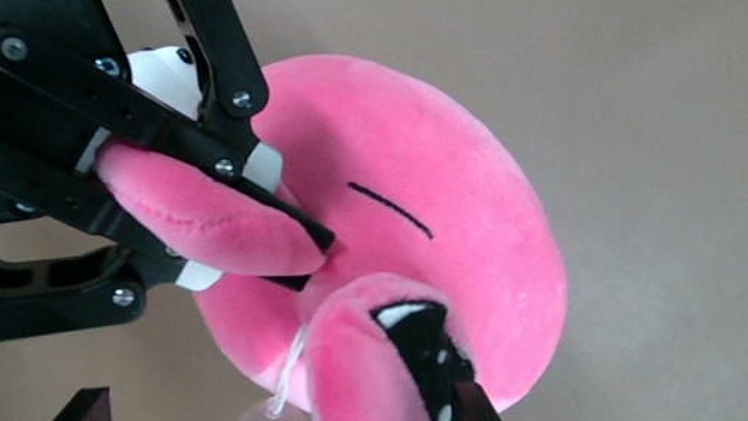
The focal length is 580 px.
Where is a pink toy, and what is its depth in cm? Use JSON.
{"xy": [433, 215], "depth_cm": 17.5}
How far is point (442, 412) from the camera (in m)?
0.153
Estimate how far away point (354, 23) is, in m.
0.544
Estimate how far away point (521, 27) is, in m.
0.519
